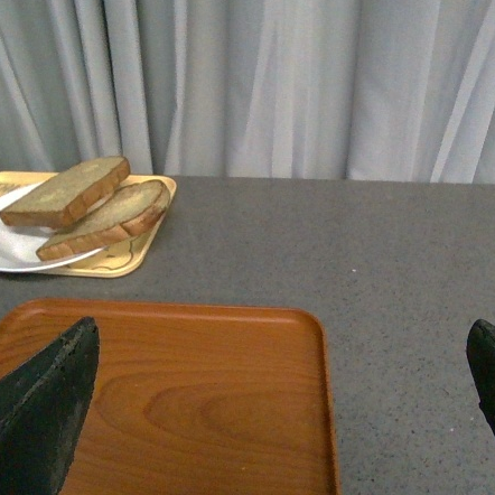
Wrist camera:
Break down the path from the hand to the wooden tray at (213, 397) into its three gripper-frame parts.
Left: 36 mm, then down: 227 mm, then forward: 170 mm
